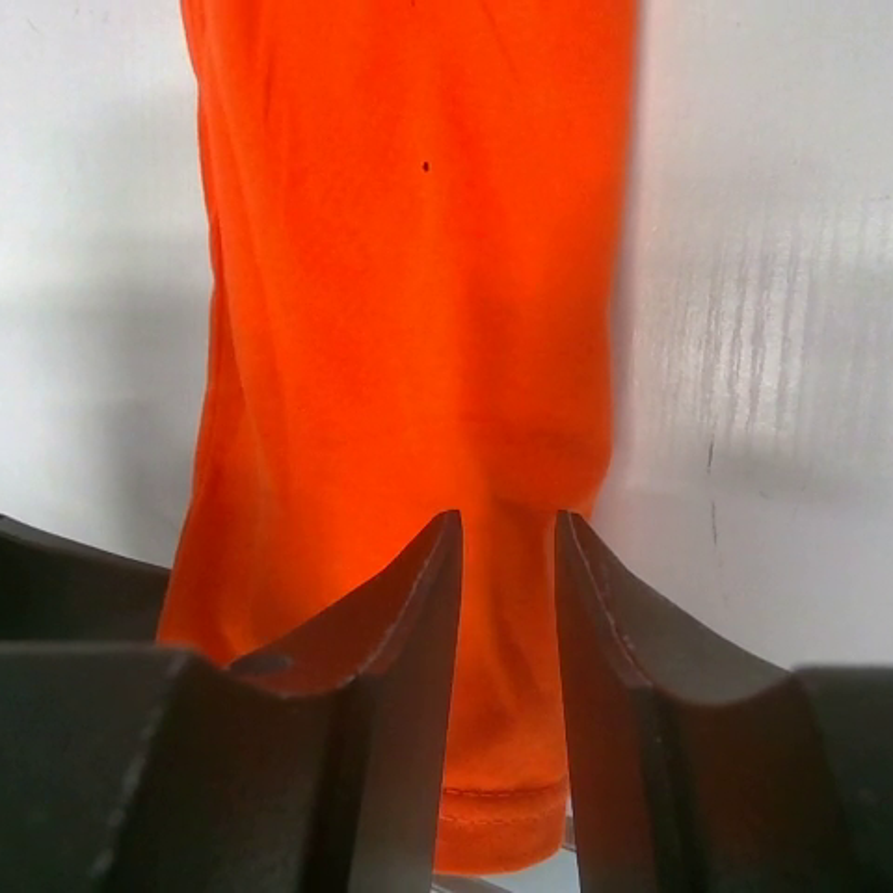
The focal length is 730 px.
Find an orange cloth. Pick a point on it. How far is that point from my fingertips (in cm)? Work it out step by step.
Where the fingertips would meet: pixel (506, 536), depth ≈ 14.9 cm
Orange cloth: pixel (413, 159), depth ≈ 17.7 cm
Ahead = object depth - fingertip depth = 17.7 - 14.9 = 2.8 cm
Right of the fingertips ≈ -2.3 cm
Down from the fingertips ≈ -8.9 cm
Distance = sqrt(ahead^2 + right^2 + down^2) = sqrt(2.8^2 + (-2.3)^2 + (-8.9)^2) = 9.6 cm
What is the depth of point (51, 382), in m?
0.281
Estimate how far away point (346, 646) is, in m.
0.081
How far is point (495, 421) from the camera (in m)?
0.176
